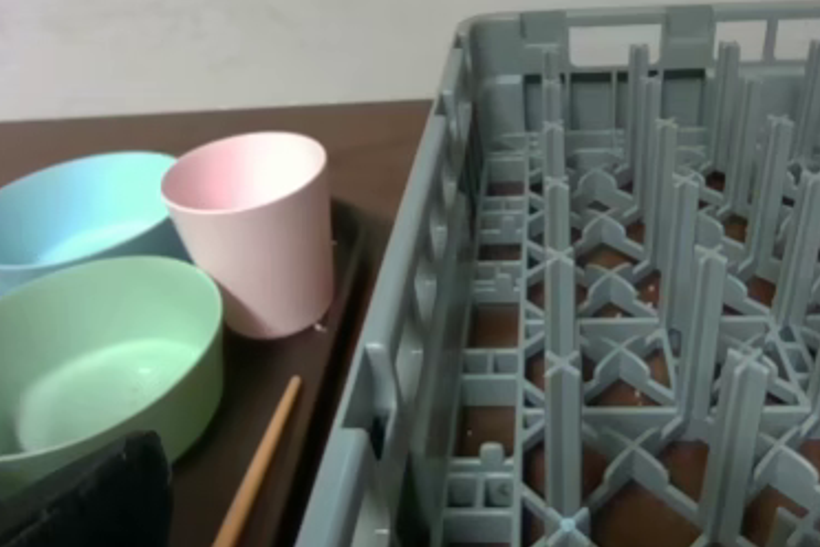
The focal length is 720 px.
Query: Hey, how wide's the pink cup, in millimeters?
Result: ~67 millimeters
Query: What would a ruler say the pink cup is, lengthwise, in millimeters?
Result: ~100 millimeters
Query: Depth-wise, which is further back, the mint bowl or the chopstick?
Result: the mint bowl
